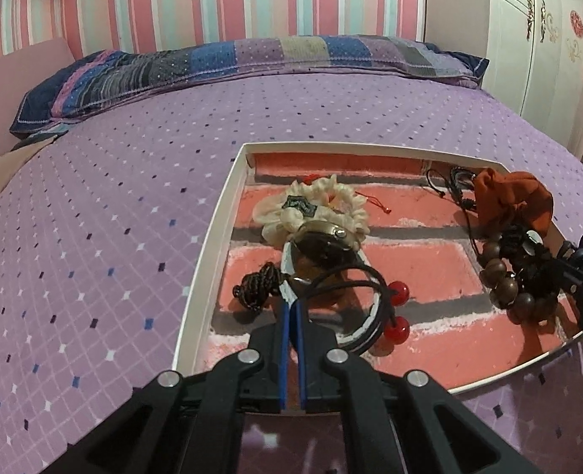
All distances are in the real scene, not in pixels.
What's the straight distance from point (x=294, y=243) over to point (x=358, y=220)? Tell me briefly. 2.4 in or so.
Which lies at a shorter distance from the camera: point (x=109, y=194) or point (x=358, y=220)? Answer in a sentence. It looks like point (x=358, y=220) is nearer.
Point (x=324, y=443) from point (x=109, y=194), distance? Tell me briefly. 13.4 in or so.
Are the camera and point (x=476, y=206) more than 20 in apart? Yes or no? No
